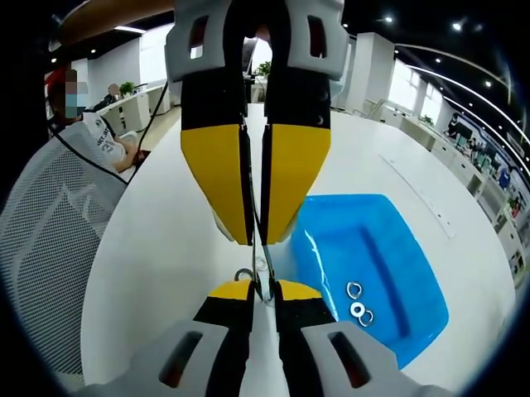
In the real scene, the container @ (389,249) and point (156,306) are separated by 24.6 centimetres, point to point.
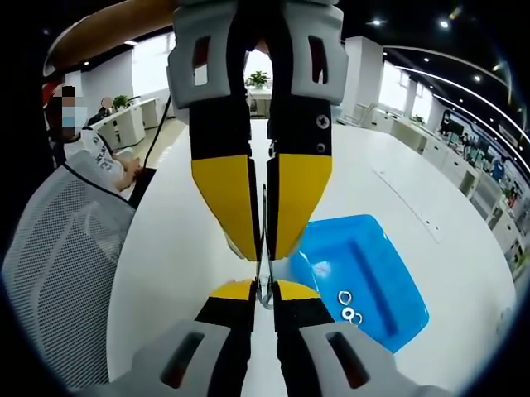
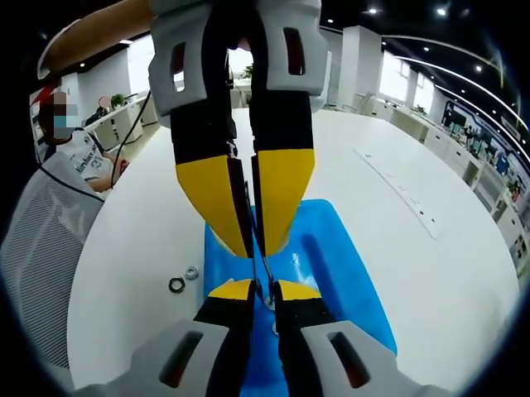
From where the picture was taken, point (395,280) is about 15.1 centimetres away.
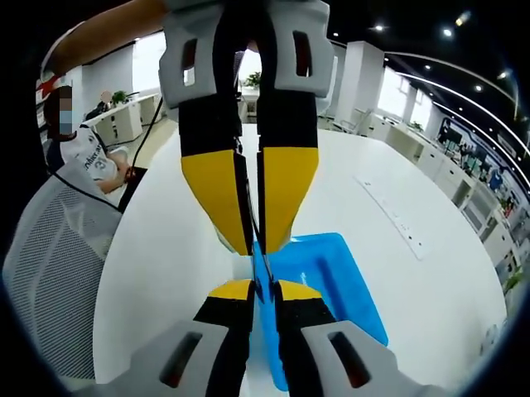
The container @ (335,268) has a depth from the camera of 21.3 centimetres.
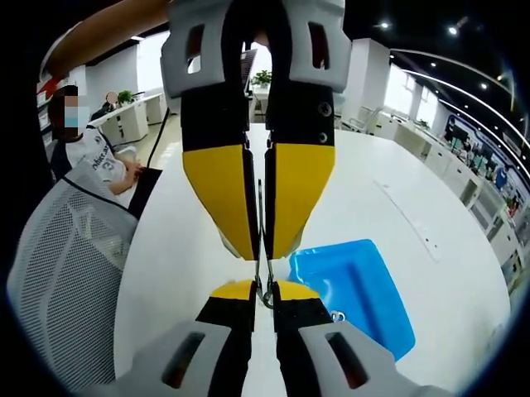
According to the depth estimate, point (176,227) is 26.7 centimetres from the camera.
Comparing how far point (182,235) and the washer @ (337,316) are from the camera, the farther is point (182,235).
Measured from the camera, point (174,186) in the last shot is 35.0 centimetres away.
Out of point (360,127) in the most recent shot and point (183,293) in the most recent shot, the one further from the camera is point (360,127) in the most recent shot.
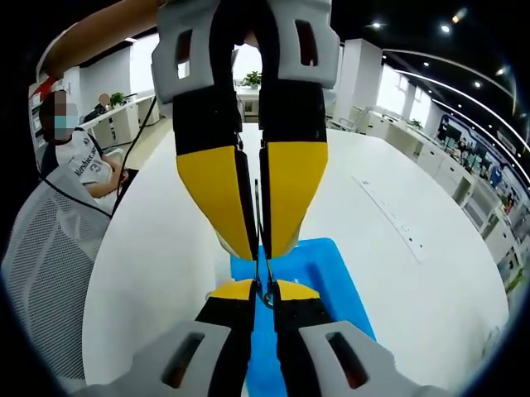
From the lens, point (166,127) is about 306.0 centimetres away.
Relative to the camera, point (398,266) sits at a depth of 22.4 centimetres.
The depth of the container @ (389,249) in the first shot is 15.6 centimetres.
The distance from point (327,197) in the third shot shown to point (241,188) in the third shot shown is 21.4 centimetres.
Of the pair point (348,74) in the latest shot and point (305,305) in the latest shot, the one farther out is point (348,74) in the latest shot.
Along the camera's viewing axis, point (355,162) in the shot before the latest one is 51.0 centimetres out.
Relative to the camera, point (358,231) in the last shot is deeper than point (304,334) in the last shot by 23.2 centimetres.
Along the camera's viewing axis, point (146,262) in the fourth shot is 20.5 centimetres out.
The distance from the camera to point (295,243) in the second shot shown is 7.4 centimetres.
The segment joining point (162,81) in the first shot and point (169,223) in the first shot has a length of 484.9 centimetres.
